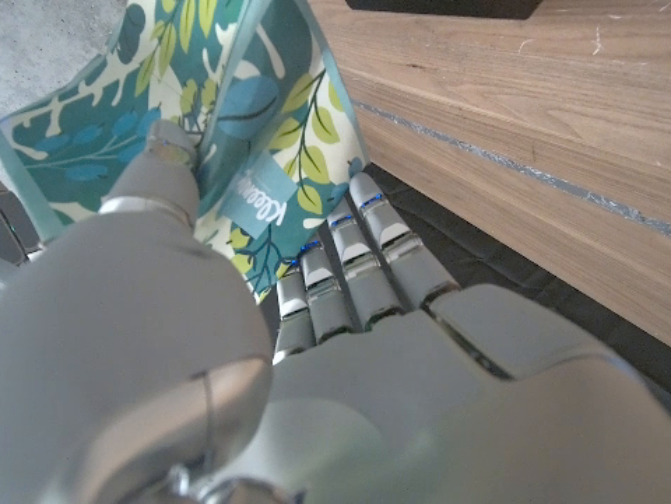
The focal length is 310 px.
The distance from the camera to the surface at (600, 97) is 25.1 cm.
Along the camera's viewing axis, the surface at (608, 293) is 46.3 cm out.
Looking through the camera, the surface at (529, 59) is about 27.3 cm away.
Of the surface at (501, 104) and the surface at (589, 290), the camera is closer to the surface at (501, 104).
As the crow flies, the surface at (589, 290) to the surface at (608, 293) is 4.0 cm.
